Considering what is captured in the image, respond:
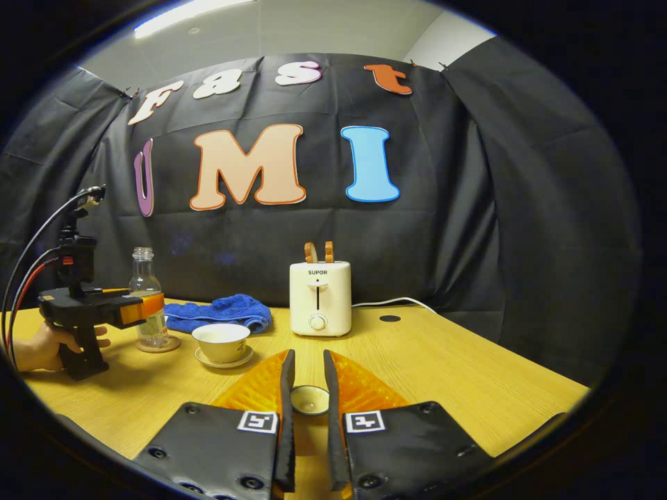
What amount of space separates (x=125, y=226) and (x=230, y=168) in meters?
0.545

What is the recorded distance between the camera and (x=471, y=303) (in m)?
0.644

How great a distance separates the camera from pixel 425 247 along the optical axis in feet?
2.123

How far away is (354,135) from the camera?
642mm

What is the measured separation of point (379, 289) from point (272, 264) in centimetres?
34.1

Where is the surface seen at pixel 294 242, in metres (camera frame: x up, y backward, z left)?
(0.025, -0.649, 0.116)

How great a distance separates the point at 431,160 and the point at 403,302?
1.786 ft

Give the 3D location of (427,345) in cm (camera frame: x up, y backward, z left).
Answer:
(-19.8, -35.2, -18.0)

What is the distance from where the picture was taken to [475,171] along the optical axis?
2.003 ft

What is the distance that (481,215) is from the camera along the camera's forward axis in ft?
2.030

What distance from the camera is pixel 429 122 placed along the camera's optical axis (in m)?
0.646

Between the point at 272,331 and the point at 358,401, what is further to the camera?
the point at 272,331

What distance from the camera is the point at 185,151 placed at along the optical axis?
595 mm

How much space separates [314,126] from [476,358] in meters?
0.811

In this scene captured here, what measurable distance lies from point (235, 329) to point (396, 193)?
0.593 meters

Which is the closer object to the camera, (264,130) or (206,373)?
(206,373)

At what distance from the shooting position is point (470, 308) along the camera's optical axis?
25.43 inches

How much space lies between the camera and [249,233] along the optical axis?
2.095 ft

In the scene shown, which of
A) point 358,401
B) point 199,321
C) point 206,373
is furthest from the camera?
point 199,321

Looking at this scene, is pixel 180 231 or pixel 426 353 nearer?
pixel 426 353

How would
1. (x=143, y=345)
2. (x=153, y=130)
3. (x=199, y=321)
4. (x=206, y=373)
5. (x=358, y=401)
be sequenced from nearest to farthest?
(x=358, y=401), (x=206, y=373), (x=143, y=345), (x=199, y=321), (x=153, y=130)

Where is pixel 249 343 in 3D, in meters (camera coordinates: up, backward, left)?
(-0.211, -0.380, 0.164)

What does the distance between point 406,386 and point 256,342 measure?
0.981 ft
